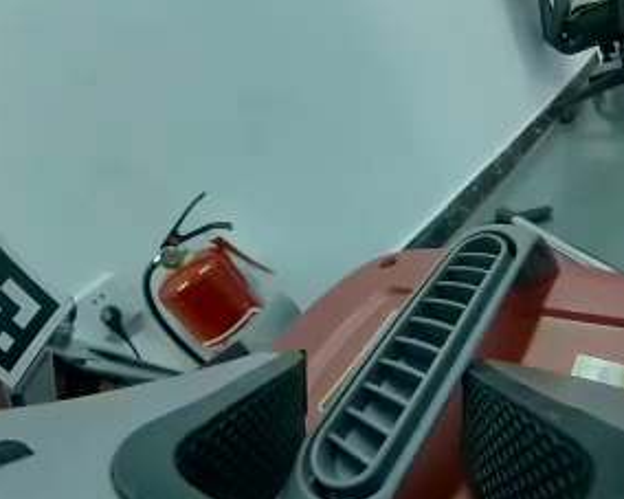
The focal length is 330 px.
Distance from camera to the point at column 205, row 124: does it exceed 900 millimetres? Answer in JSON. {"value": false}
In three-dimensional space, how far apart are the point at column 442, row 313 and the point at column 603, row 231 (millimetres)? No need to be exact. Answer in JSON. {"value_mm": 795}
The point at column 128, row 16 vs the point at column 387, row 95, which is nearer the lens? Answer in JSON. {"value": "point at column 128, row 16"}
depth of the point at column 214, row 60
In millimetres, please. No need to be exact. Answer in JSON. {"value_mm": 573}
